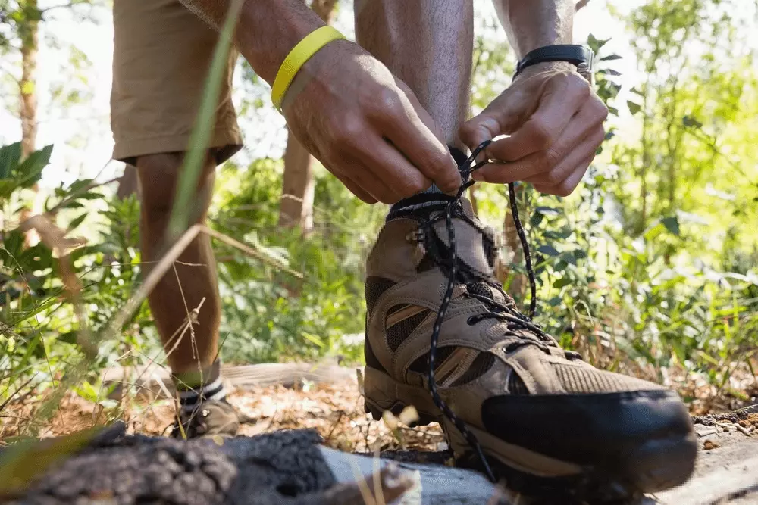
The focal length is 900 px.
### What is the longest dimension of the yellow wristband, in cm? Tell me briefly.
Roughly 6.8 centimeters at its longest.

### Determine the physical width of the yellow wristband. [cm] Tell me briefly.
Around 1.4 centimeters across.

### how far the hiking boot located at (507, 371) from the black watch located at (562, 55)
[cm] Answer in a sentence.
It comes to 33.7 centimeters.

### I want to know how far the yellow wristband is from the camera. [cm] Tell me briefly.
Close to 66.0 centimeters.

